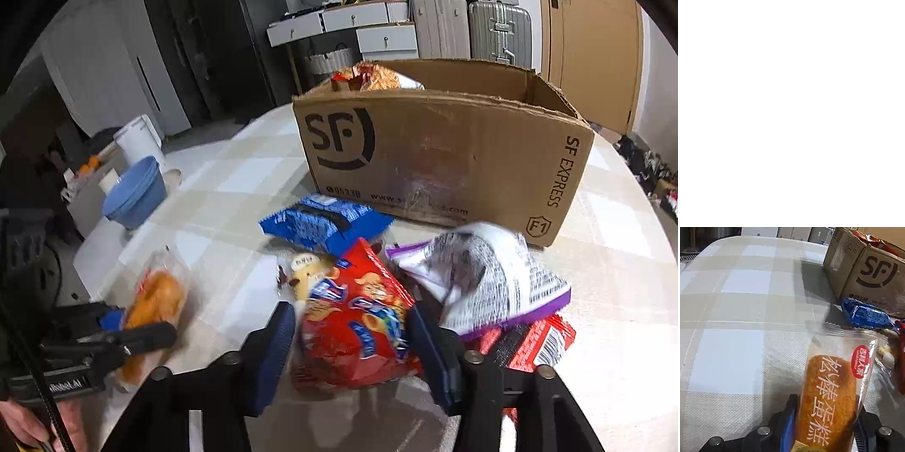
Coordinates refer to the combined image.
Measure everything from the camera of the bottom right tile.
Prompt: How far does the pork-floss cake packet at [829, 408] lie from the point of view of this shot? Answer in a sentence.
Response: In this image, the depth of the pork-floss cake packet at [829, 408] is roughly 8.8 cm.

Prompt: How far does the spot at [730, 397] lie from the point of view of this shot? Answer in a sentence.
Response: In this image, the depth of the spot at [730, 397] is roughly 13.3 cm.

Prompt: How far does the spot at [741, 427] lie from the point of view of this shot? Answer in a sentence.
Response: In this image, the depth of the spot at [741, 427] is roughly 11.7 cm.

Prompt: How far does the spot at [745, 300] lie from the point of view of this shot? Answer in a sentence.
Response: In this image, the depth of the spot at [745, 300] is roughly 22.3 cm.

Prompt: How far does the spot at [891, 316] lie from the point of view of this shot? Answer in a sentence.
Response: In this image, the depth of the spot at [891, 316] is roughly 25.8 cm.

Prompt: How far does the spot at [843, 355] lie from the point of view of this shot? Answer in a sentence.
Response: In this image, the depth of the spot at [843, 355] is roughly 10.3 cm.

